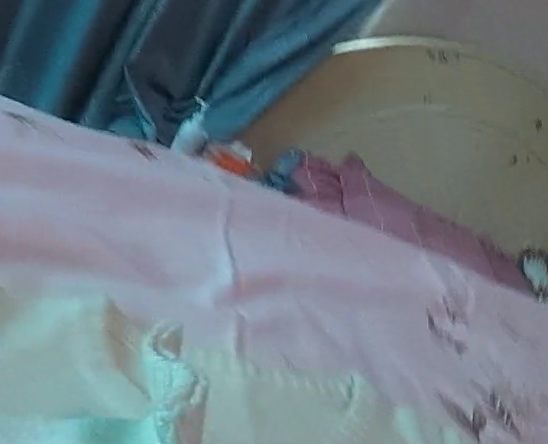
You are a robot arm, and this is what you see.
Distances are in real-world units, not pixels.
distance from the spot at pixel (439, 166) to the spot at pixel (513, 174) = 1.1 feet
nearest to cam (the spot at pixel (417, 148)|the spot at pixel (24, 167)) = the spot at pixel (24, 167)
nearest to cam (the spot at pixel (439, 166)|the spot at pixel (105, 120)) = the spot at pixel (105, 120)
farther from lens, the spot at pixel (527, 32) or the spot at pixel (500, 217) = the spot at pixel (500, 217)
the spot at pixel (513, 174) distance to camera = 6.3 feet
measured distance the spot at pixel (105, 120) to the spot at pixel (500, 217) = 4.6 feet
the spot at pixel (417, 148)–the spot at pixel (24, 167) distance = 5.2 feet
